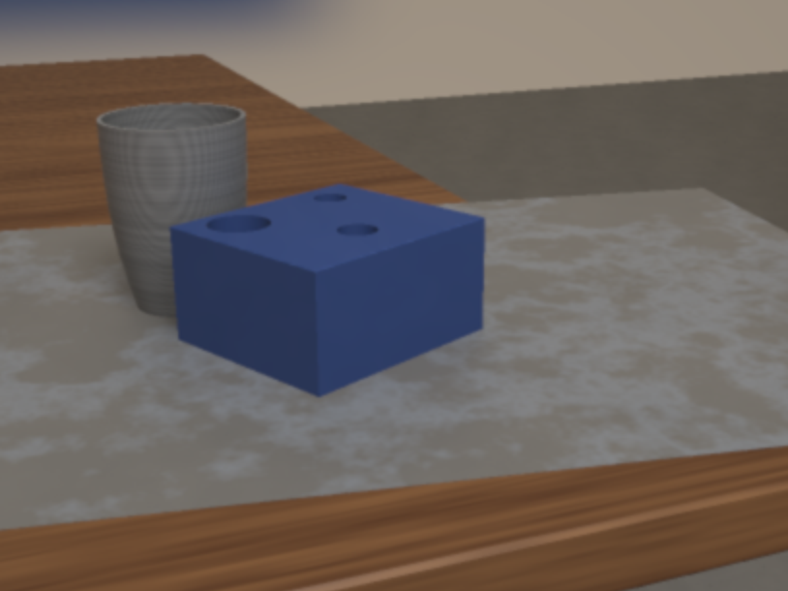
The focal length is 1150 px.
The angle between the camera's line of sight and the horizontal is 19°.
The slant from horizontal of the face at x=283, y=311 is 90°.
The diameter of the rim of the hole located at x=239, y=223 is 1.2 inches.
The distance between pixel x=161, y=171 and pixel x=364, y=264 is 4.6 inches.
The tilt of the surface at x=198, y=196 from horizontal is 86°.
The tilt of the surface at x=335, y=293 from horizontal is 90°.
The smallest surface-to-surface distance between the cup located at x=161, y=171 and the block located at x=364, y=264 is 0.3 inches.
